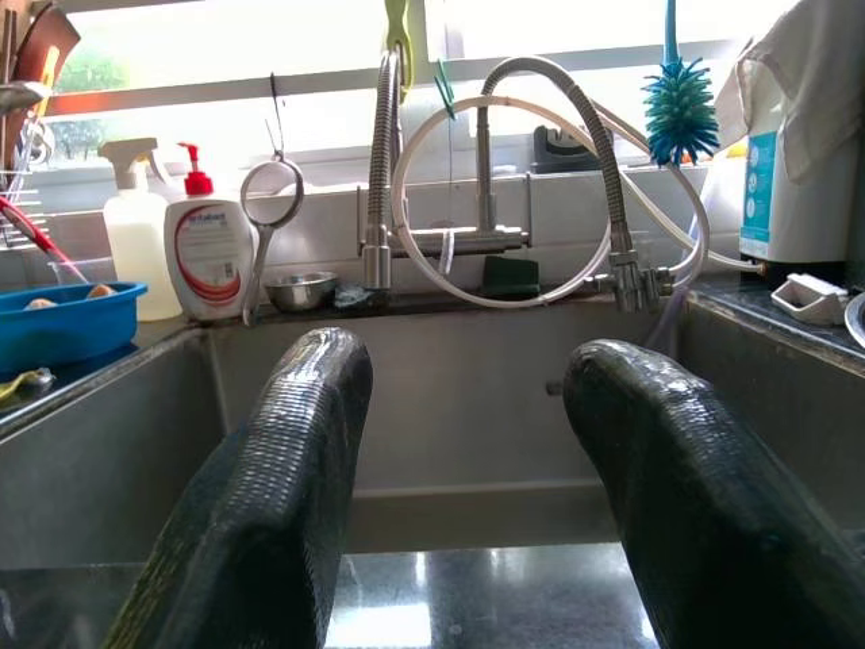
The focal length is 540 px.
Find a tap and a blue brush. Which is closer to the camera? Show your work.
Tap: at (446, 244), depth ≈ 55.7 cm
Blue brush: at (681, 114), depth ≈ 45.6 cm
Compare the depths: 45.6 < 55.7
Closer: blue brush
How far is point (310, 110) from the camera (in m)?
0.65
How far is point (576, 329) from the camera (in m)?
0.59
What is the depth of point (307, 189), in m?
0.65
